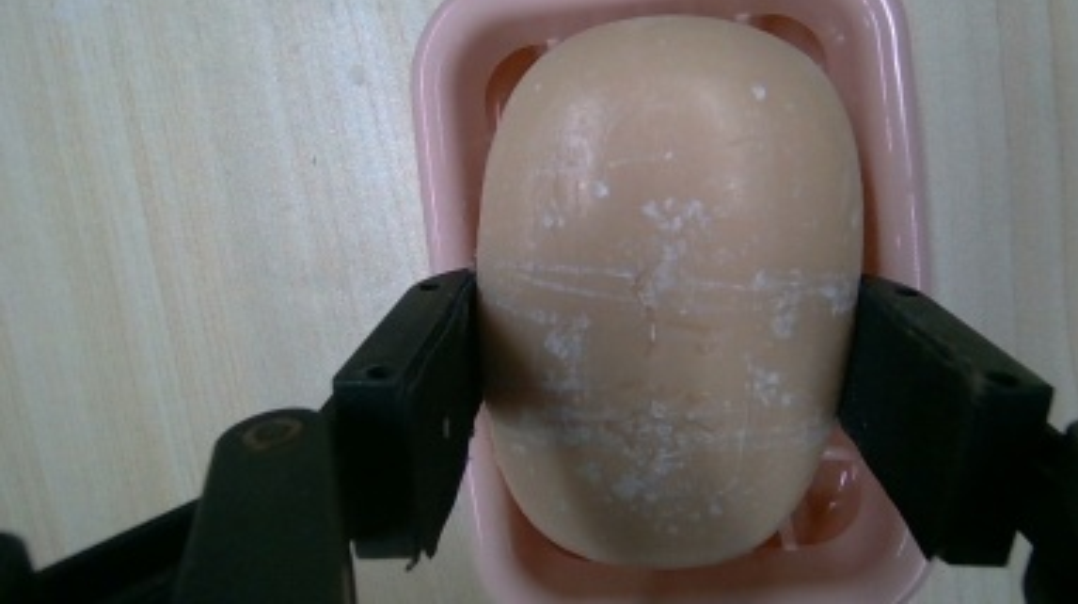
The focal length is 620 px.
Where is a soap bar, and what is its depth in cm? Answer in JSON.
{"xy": [670, 218], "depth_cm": 7.6}
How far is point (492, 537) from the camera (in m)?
0.11
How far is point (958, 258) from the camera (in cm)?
13.3
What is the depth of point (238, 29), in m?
0.14
